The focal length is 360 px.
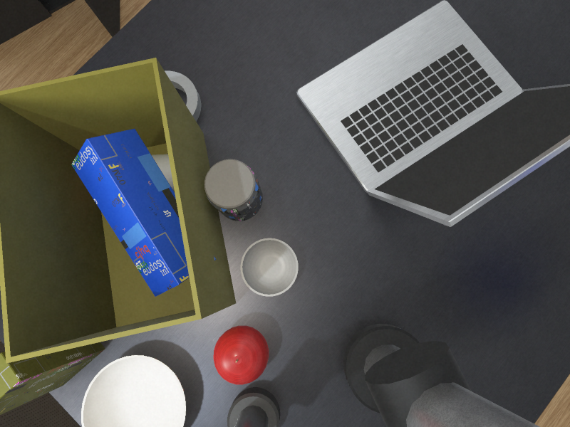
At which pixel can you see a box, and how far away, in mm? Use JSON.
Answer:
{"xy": [40, 373], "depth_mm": 425}

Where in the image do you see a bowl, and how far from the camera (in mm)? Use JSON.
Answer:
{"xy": [269, 267], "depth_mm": 581}

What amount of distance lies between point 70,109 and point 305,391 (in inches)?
20.58

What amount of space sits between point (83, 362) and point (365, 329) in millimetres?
428

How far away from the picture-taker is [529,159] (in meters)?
0.422

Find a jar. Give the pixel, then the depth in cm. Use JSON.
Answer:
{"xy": [234, 189], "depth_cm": 50.2}

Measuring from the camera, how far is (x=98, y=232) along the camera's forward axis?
0.582 m

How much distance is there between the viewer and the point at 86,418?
516 millimetres

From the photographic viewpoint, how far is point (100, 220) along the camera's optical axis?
595 millimetres

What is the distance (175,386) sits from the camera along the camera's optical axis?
21.30 inches

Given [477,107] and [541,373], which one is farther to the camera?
[477,107]

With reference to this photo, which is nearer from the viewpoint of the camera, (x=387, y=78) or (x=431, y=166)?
(x=431, y=166)

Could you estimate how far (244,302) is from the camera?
576 millimetres

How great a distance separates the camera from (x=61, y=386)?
1.819 feet

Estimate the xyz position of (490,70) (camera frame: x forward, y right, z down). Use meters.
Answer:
(0.625, 0.361, -0.252)

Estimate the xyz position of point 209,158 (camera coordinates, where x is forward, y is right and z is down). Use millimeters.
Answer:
(621, -132, -96)

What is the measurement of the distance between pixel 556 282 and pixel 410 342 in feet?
0.874

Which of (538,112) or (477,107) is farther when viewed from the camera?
(477,107)

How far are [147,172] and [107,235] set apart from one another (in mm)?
200

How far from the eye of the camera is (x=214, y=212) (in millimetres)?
561
